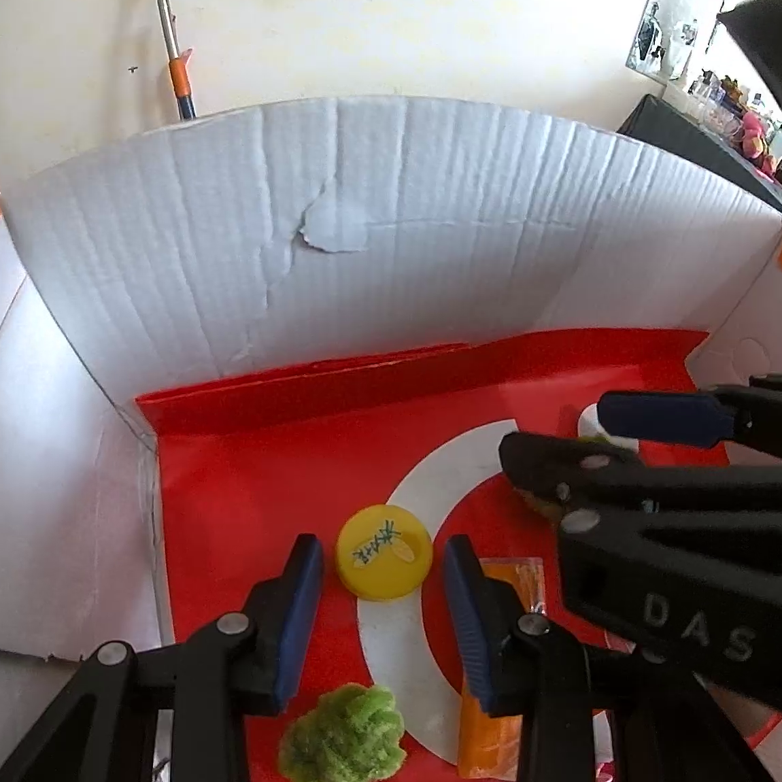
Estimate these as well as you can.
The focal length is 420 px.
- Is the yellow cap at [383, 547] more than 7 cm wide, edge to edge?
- No.
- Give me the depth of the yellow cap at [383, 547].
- About 12.0 cm.
